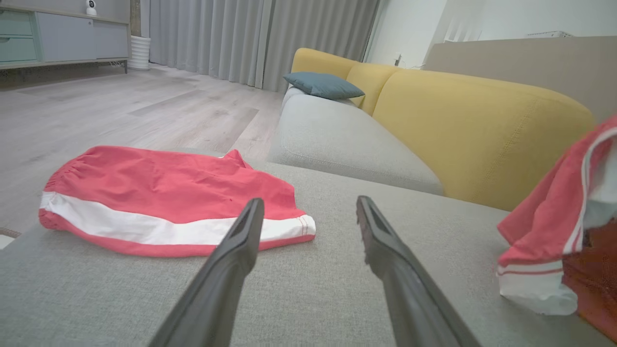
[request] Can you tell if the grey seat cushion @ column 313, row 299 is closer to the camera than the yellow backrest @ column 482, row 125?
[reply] yes
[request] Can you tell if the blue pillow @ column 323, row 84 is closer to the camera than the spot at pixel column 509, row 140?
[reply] no
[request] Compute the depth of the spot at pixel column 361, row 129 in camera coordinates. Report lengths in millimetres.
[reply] roughly 993mm
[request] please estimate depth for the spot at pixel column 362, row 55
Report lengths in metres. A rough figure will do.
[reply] roughly 3.47m
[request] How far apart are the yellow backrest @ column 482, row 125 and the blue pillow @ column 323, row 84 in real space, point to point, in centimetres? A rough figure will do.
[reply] roughly 120cm
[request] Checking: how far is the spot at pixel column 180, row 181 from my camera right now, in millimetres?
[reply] roughly 303mm
